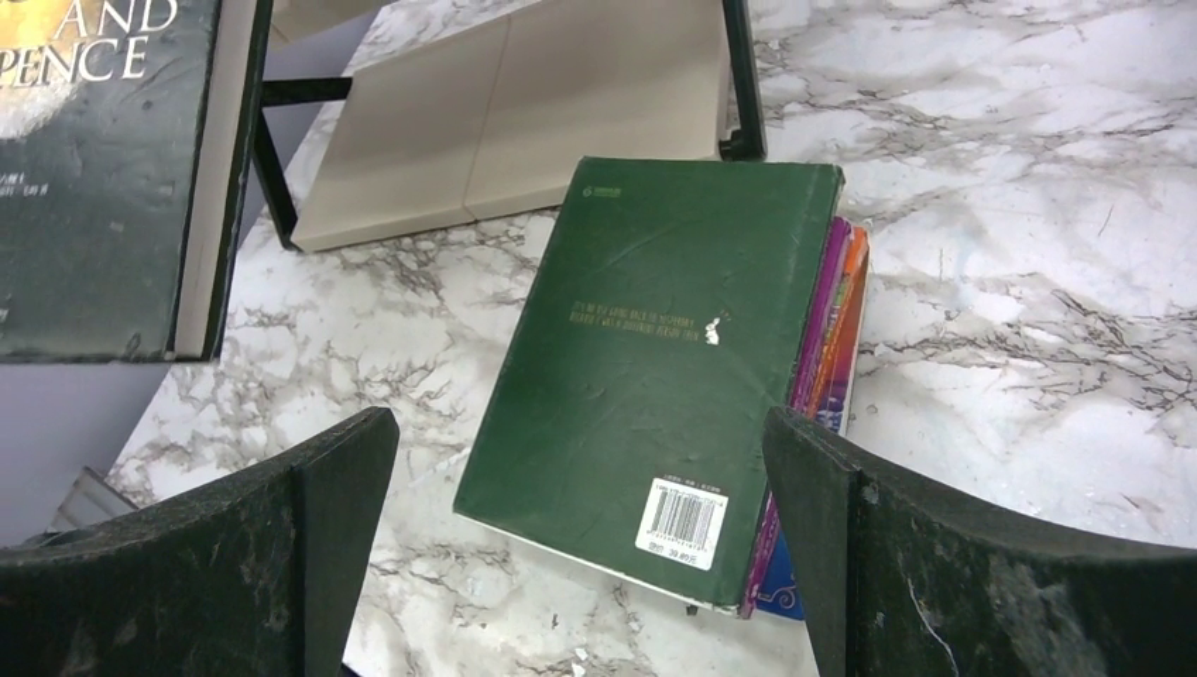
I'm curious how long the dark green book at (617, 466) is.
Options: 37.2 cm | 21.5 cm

21.5 cm

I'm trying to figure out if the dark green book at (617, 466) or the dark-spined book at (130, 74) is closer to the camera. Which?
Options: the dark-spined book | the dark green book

the dark-spined book

